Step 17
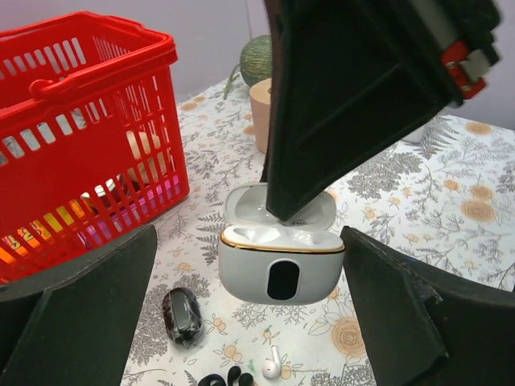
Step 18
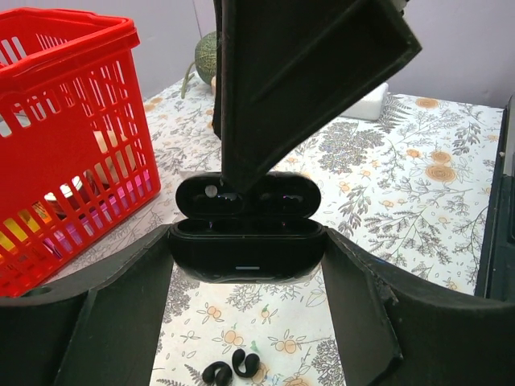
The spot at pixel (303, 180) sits 13.3 centimeters from the camera.
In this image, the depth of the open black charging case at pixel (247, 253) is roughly 12.8 centimeters.
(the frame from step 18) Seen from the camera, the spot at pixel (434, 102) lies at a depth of 60.6 centimeters.
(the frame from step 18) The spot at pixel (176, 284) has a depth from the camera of 37.2 centimeters.
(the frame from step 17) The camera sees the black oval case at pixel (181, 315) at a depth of 34.1 centimeters.
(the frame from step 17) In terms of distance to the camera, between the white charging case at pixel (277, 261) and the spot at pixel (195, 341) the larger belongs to the spot at pixel (195, 341).
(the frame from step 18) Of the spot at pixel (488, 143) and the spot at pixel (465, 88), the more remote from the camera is the spot at pixel (465, 88).
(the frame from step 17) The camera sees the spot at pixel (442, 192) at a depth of 46.0 centimeters.
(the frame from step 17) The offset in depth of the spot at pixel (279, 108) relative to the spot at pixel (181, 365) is -20.4 centimeters.
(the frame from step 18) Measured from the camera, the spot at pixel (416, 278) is 8.6 centimeters away.
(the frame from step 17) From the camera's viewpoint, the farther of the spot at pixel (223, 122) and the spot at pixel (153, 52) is the spot at pixel (223, 122).
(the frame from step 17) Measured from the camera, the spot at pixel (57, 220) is 37.1 centimeters away.
